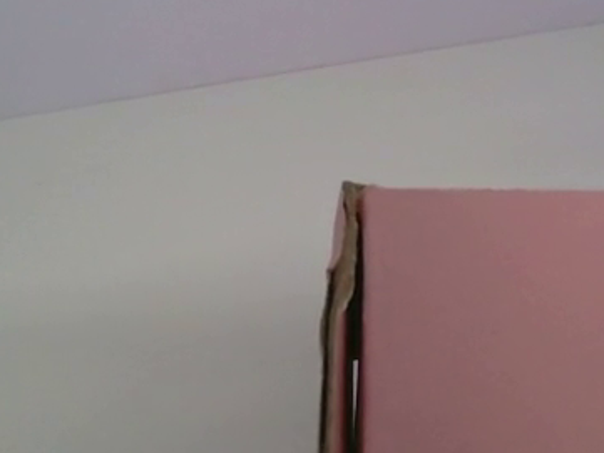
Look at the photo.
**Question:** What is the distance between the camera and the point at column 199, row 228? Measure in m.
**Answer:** 0.400 m

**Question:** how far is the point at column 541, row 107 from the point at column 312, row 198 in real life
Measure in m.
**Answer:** 0.194 m

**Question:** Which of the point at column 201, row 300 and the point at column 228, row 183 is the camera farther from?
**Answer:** the point at column 228, row 183

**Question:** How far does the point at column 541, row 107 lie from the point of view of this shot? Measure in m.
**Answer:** 0.478 m

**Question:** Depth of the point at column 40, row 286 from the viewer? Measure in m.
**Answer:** 0.371 m

